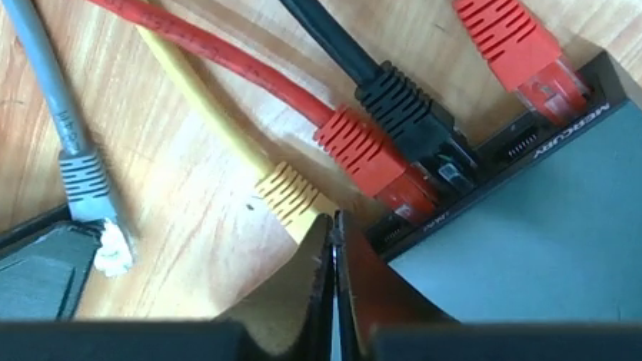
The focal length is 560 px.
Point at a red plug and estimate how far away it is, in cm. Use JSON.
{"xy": [356, 145], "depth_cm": 13.0}
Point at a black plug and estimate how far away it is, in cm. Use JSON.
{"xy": [408, 113], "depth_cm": 12.4}
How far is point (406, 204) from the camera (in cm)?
13.5
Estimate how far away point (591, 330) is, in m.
0.03
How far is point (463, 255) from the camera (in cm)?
12.8
